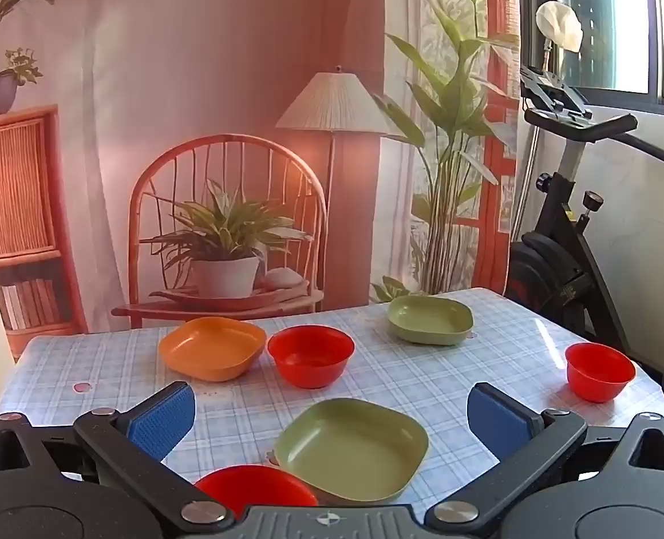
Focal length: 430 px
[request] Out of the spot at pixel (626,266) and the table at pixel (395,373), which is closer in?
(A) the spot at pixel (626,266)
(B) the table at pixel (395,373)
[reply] B
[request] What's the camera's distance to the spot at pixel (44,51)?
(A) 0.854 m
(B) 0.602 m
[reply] B
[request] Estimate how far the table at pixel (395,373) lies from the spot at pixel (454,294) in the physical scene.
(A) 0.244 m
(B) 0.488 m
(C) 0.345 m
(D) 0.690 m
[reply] C
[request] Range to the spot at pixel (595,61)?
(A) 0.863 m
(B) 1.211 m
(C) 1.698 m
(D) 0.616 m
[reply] B
